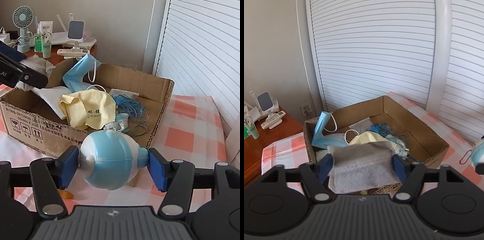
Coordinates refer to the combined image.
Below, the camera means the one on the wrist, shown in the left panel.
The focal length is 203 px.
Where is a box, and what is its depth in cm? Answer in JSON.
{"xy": [55, 132], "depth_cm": 26.8}
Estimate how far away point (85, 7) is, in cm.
92.2
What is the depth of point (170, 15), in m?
0.85
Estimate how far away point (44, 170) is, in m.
0.09
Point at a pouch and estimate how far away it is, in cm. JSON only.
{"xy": [36, 61], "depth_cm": 24.9}
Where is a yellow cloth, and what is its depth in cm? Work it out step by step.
Pixel: (90, 110)
Edge pixels: (61, 109), (115, 108)
Span in the image = sqrt((115 - 61)^2 + (109 - 108)^2) = 54 px
Physical span: about 9.6 cm
Depth = focal length * physical span / span in the image = 203 * 9.6 / 54 = 36.1 cm
